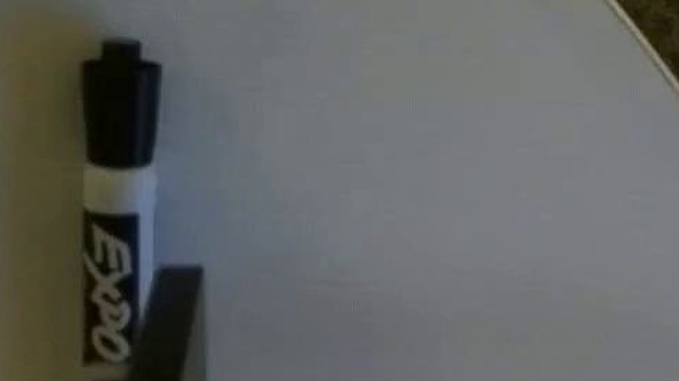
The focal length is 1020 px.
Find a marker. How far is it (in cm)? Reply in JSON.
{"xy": [120, 77], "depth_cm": 23.2}
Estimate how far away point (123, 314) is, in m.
0.25
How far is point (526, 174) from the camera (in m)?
0.27
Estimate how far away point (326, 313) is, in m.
0.27
